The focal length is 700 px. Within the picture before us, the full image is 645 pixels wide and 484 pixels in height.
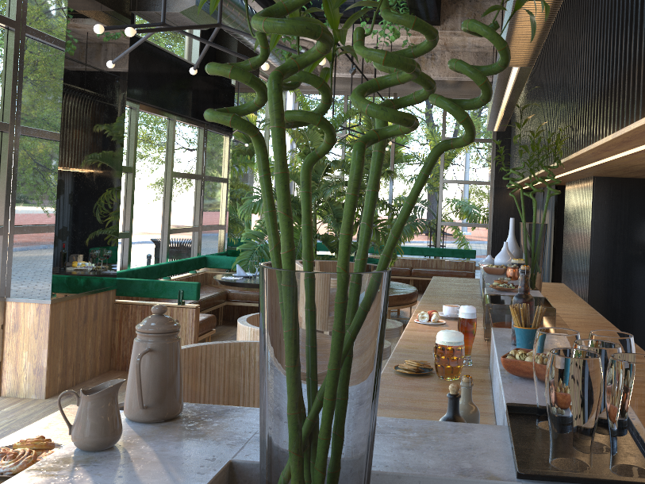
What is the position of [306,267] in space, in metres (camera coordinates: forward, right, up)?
(1.17, -0.02, -0.04)

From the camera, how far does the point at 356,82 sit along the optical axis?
13487mm

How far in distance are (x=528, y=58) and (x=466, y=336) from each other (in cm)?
120

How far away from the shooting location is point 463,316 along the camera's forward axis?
8.89 feet

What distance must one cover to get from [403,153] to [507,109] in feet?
29.8

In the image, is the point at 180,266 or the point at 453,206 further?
the point at 453,206

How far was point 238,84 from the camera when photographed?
9.79m

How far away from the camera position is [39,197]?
5893 millimetres

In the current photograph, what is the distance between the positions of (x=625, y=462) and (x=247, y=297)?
8051 millimetres

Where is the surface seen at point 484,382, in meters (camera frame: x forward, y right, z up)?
(2.49, 0.58, -0.50)

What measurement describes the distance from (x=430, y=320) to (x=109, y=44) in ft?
14.0

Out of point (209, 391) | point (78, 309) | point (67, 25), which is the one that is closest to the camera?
point (209, 391)

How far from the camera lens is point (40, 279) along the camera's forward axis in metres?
5.92

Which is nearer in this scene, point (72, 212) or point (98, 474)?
point (98, 474)

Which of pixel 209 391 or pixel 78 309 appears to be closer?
pixel 209 391

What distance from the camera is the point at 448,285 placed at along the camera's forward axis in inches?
214

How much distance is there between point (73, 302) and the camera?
6.23 m

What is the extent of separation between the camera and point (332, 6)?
1204mm

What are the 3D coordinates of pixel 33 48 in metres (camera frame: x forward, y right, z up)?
(5.85, -2.29, 1.55)

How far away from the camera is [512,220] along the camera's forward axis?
509 centimetres

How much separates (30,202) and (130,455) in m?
5.02

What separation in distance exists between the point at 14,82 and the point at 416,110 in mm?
8719

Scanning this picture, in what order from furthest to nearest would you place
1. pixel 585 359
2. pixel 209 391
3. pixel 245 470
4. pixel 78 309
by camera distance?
pixel 78 309 > pixel 209 391 > pixel 245 470 > pixel 585 359
